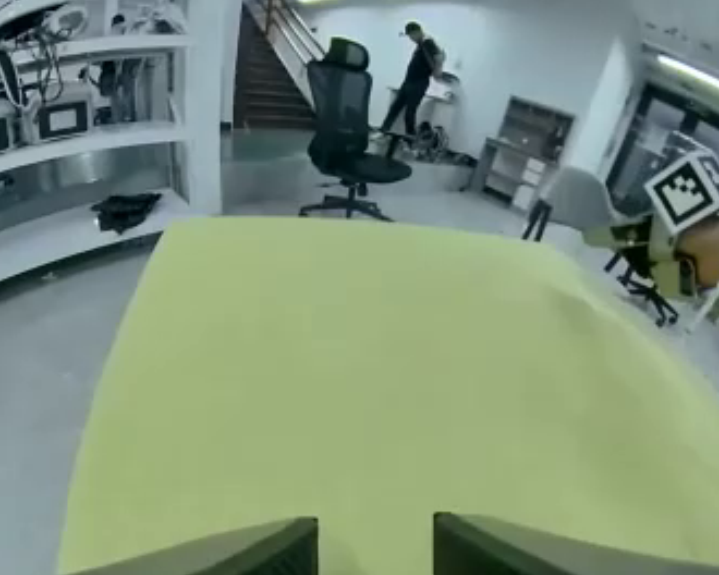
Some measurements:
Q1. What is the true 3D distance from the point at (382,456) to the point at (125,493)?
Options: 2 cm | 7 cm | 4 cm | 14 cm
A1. 14 cm

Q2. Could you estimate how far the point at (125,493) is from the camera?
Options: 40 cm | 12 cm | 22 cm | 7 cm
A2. 12 cm

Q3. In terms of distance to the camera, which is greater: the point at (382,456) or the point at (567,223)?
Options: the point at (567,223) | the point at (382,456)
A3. the point at (567,223)

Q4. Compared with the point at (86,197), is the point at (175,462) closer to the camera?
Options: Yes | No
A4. Yes

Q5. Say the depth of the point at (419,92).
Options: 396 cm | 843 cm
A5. 396 cm

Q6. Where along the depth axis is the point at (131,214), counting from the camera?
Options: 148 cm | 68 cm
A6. 148 cm

